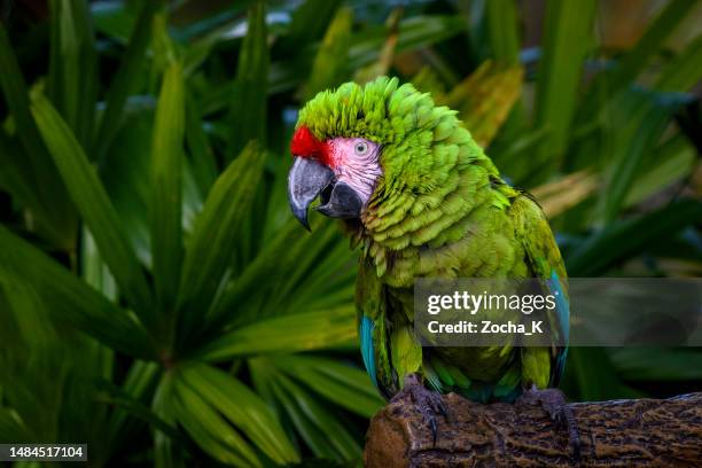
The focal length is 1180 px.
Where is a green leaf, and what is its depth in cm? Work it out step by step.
Location: (168, 188)
Endpoints: (165, 312), (174, 62)
Apparent size = sqrt((174 - 165)**2 + (312 - 62)**2) = 250 px
Real size ~ 28.2 cm
Distance from the camera = focal length * real size / apparent size = 1180 * 28.2 / 250 = 133.1 cm
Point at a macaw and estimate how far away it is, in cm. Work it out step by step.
Location: (426, 235)
Endpoints: (340, 87), (574, 442)
Apparent size = sqrt((574 - 340)**2 + (442 - 87)**2) = 425 px
Real size ~ 37.5 cm
Distance from the camera = focal length * real size / apparent size = 1180 * 37.5 / 425 = 104.1 cm
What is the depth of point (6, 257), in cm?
130.3
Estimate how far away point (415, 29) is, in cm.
178.3
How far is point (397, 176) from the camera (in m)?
1.02
